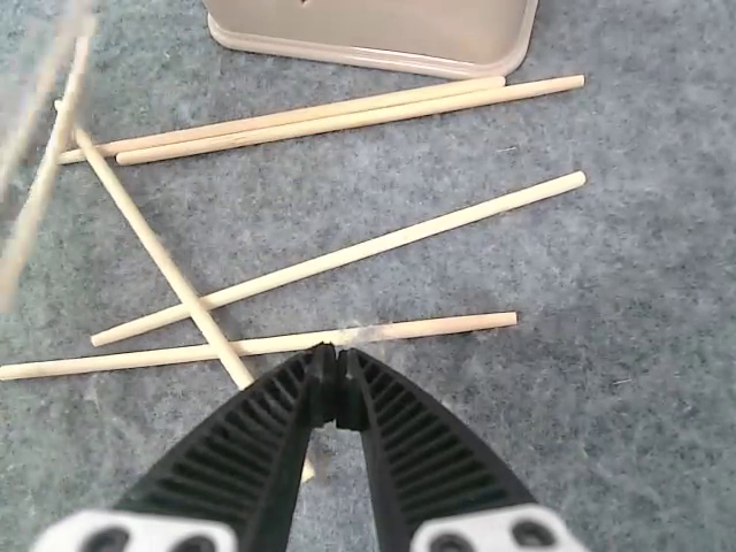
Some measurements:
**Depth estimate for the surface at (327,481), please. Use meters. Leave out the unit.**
0.175

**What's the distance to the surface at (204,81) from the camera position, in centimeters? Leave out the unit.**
23.4

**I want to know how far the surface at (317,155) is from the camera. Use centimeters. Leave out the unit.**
21.4

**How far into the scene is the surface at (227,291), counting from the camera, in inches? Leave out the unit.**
7.8

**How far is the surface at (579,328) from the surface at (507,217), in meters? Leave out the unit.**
0.048

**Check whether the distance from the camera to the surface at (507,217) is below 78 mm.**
no

